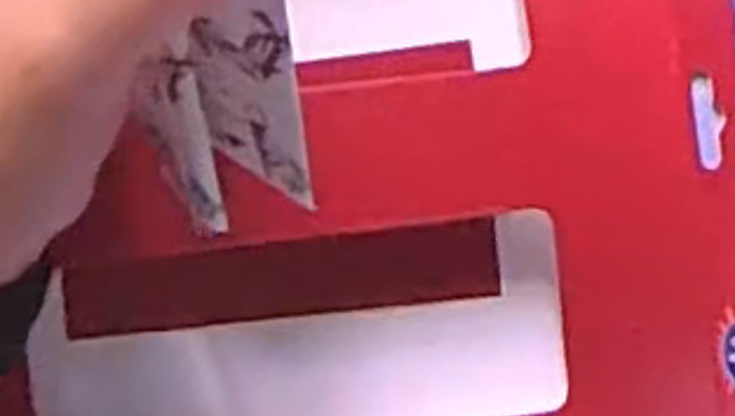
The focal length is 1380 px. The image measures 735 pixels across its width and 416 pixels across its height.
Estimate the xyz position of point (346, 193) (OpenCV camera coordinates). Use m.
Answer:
(-0.006, -0.004, 0.383)

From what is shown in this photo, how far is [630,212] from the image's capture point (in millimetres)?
397

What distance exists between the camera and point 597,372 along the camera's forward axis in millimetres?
390

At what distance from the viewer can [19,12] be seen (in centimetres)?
26.9

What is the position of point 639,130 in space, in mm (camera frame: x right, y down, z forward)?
(79, -22, 398)

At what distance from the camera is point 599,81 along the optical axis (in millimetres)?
391

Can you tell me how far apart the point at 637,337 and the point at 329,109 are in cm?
11.0

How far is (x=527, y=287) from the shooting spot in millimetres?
397

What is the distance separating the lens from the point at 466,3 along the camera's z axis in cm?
40.5

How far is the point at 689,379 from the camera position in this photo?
40.2cm

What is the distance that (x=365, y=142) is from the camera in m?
0.384

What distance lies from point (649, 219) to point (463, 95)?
0.219 feet

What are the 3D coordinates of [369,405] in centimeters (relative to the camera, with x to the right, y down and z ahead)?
(0.1, 5.6, 39.4)

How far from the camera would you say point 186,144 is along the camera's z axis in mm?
294

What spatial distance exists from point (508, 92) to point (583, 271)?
2.15 inches
